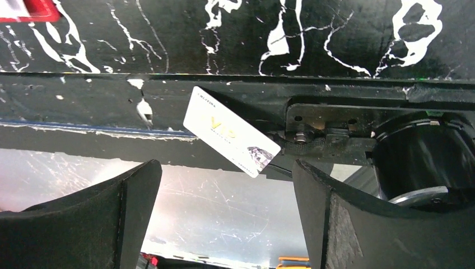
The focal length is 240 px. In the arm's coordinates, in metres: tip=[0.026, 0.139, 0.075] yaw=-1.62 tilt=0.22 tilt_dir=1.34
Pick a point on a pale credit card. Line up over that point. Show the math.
Pale credit card: at (212, 121)
Spot straight below the gripper: (245, 97)
Gap right in the picture ≈ -0.027 m
Gap up in the picture ≈ -0.025 m
Picture right, in the arm's axes = (cos(yaw), sin(yaw)) = (cos(-1.62), sin(-1.62)) = (-0.049, -0.999)
Picture up, in the arm's axes = (-sin(yaw), cos(yaw)) = (0.999, -0.049)
Move = gap right · picture right + gap up · picture up = -0.027 · (-0.049, -0.999) + (-0.025) · (0.999, -0.049) = (-0.024, 0.028) m
Goal = tip + move = (0.026, 0.139) + (-0.024, 0.028) = (0.002, 0.167) m
Length of the move = √((-0.024)² + 0.028²) = 0.037 m
Lined up to begin with (within 0.02 m)? 0.037 ≥ 0.02, so no
